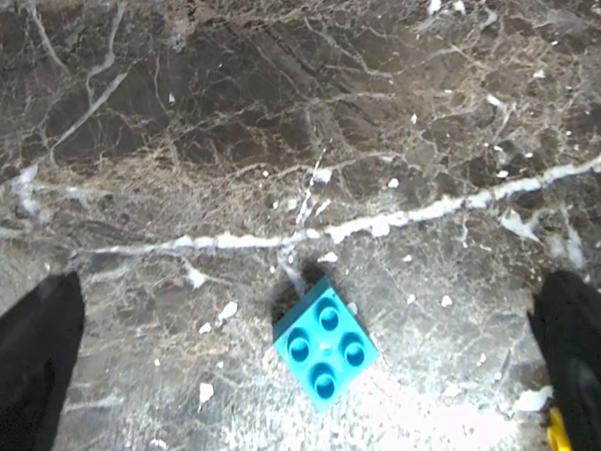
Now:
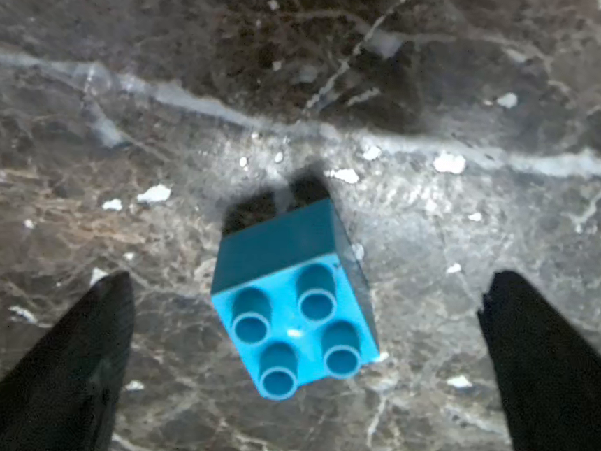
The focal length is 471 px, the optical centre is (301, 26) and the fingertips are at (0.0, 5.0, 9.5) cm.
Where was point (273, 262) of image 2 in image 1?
[302, 310]
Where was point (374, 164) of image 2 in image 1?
[342, 245]
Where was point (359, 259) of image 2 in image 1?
[355, 313]
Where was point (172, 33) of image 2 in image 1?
[220, 206]
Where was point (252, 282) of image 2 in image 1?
[294, 325]
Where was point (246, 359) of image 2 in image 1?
[303, 382]
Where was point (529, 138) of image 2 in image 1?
[413, 199]
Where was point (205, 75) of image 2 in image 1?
[241, 223]
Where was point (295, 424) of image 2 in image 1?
out of view
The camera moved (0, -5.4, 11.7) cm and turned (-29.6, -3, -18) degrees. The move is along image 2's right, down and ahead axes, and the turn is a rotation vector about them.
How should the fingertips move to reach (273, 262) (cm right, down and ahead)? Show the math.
Same point in image 1: (302, 310)
Lens distortion: small
Without the rotation = (302, 310) rotated by (29.6, 3, 18) degrees = (285, 34)
Shift in y = 34 - 262 = -228 px
Pixels from centre = 34 - 26 = 8 px
Depth = (focal length * move down - pixels from centre * move ahead) / shift = (471 * (-5.4) - 8 * 11.7) / (-228) = (-2543.4 - 93.6) / (-228) = -2637 / (-228) = 11.6 cm
Right of the camera ≈ -0.7 cm
Down from the camera ≈ 5.4 cm
From the fingertips = (right, down, depth) - fingertips = (-0.7, 5.4, 11.6) - (0.0, 5.0, 9.5) = (-0.7, 0.4, 2.1) cm
Is that point where the fingertips would close? no
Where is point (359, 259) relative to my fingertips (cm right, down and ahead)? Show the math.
Same point in image 1: (355, 313)
Lens distortion: small
Without the rotation = (355, 313) rotated by (29.6, 3, 18) degrees = (327, 50)
Shift in y = 50 - 259 = -209 px
Pixels from centre = 50 - 26 = 24 px
Depth = (focal length * move down - pixels from centre * move ahead) / shift = (471 * (-5.4) - 24 * 11.7) / (-209) = (-2543.4 - 280.8) / (-209) = -2824.2 / (-209) = 13.5 cm
Right of the camera ≈ 1.7 cm
Down from the camera ≈ 6.2 cm
From the fingertips = (right, down, depth) - fingertips = (1.7, 6.2, 13.5) - (0.0, 5.0, 9.5) = (1.7, 1.2, 4.0) cm
Is that point where the fingertips would close? no
